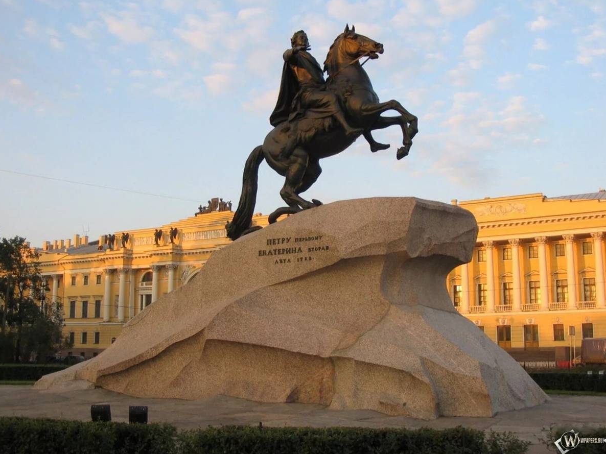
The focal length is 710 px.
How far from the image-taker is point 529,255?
66.7 metres

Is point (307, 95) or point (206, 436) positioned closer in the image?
point (206, 436)

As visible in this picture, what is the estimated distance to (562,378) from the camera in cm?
1664

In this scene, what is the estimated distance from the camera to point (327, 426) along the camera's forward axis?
7.13 meters

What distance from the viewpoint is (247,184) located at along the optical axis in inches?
508

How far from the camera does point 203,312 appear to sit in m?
10.9

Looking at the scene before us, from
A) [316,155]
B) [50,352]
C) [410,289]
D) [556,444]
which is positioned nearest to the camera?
[556,444]

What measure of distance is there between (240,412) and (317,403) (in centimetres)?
114

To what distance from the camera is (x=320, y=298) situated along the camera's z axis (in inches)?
399

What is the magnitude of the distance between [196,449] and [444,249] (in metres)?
5.63

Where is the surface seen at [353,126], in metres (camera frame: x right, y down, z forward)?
(0.79, -1.59, 11.26)

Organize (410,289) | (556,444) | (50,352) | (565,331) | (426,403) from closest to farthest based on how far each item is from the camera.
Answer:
(556,444), (426,403), (410,289), (50,352), (565,331)

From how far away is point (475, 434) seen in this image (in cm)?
553

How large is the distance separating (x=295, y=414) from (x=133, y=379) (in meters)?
3.25

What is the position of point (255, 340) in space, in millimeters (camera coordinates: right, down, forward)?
(-653, 1557, 9765)

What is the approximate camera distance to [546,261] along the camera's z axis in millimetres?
64437

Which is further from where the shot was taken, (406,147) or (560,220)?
(560,220)

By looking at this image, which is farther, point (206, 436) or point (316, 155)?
point (316, 155)

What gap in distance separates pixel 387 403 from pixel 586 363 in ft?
104

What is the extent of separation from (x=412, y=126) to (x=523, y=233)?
189 ft

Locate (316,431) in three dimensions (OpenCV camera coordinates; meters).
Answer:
(0.11, 1.66, 5.79)

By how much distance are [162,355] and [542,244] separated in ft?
193

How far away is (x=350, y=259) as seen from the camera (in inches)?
389
